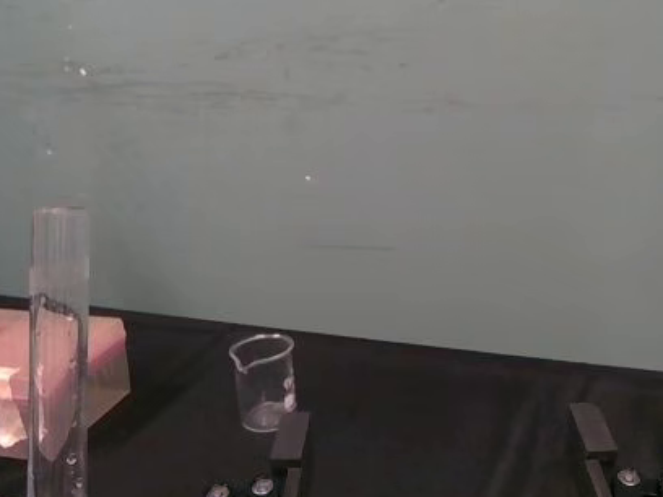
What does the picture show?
Two black gripper fingers at the bottom edge face a dark surface holding clear lab containers and a pinkish box, with a scuffed grey-green wall behind.
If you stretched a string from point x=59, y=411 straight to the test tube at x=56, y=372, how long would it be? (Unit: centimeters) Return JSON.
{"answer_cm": 1.2}
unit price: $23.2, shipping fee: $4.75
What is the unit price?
The unit price is $23.2.
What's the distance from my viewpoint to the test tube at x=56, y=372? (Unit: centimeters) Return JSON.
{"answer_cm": 21.4}
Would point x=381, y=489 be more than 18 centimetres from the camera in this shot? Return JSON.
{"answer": true}
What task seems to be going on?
Probably handling labware
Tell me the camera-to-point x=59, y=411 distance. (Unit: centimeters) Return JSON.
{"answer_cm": 21.4}
